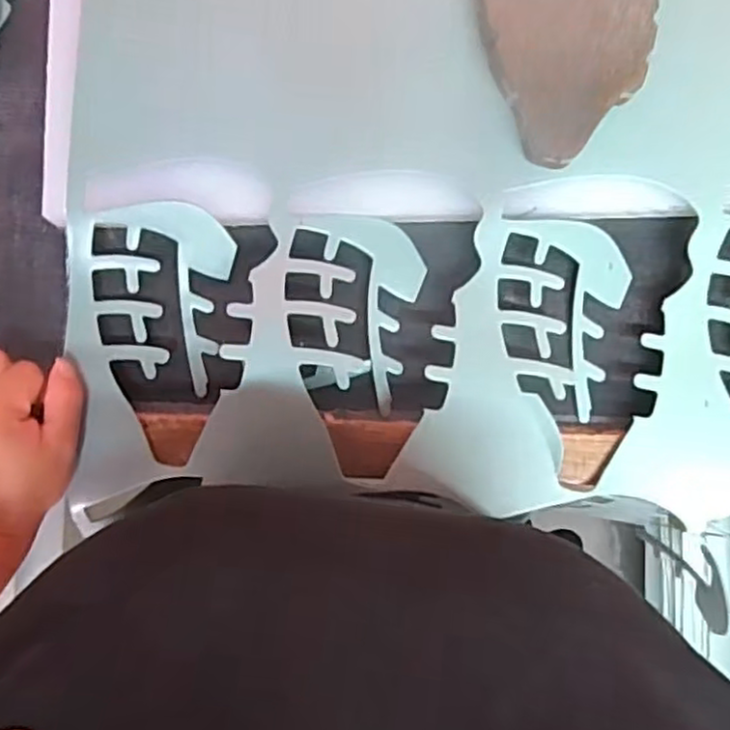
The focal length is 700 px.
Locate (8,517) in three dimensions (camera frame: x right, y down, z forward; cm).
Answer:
(-20.4, 8.6, 39.6)

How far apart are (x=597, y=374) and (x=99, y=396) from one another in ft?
1.022

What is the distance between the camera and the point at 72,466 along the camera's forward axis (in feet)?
1.369

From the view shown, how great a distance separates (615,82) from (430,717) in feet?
1.202

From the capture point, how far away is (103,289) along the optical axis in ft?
1.442

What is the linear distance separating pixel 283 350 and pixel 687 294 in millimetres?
255

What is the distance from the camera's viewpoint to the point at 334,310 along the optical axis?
418mm

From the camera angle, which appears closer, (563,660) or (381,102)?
(563,660)

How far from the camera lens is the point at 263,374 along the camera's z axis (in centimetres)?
40.0

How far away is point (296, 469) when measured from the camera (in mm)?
394

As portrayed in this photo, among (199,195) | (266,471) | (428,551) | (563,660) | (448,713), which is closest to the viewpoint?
(448,713)

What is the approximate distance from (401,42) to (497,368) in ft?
0.715

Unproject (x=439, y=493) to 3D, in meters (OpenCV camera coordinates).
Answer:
(0.042, 0.073, 0.409)

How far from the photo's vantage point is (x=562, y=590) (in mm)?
257

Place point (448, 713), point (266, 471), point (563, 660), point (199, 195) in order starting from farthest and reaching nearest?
1. point (199, 195)
2. point (266, 471)
3. point (563, 660)
4. point (448, 713)

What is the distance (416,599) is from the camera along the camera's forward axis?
24.3cm

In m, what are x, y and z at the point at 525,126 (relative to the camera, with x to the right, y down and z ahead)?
(0.097, -0.146, 0.424)

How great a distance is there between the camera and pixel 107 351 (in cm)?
42.9

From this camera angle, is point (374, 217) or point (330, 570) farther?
point (374, 217)

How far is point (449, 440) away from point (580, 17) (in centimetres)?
26.5

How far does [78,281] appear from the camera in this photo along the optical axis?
17.12 inches

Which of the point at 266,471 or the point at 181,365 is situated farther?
the point at 181,365

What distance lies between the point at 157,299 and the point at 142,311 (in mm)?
12
